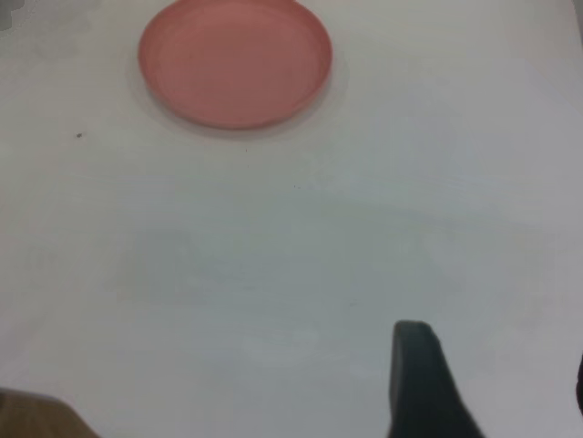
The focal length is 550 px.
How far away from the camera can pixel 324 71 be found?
0.582 meters

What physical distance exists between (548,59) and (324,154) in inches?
11.18

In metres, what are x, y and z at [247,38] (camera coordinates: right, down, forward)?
(-0.043, -0.204, 0.615)

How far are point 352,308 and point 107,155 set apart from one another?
0.902ft

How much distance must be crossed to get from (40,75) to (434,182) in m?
0.417

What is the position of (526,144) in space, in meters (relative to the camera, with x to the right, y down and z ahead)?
(0.237, -0.078, 0.551)

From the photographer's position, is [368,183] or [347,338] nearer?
[347,338]

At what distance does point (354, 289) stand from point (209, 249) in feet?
0.427

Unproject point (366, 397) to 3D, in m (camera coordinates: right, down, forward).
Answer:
(0.061, 0.132, 0.423)

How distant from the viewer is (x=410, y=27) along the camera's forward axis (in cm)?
63.5

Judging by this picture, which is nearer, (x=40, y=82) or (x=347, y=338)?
(x=347, y=338)

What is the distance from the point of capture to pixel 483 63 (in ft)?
1.995

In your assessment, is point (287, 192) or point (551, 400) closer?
point (551, 400)

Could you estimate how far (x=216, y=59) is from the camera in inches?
23.51

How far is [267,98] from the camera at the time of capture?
1.874ft

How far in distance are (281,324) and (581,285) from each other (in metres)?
0.257

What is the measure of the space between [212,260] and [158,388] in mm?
114

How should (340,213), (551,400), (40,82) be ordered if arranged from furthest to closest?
1. (40,82)
2. (340,213)
3. (551,400)

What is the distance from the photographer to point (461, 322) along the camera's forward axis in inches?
17.94

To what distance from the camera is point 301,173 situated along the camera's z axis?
1.733 ft

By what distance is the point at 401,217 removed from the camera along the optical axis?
0.505m

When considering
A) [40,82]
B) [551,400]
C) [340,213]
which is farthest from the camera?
[40,82]

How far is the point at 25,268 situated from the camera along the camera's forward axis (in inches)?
18.58
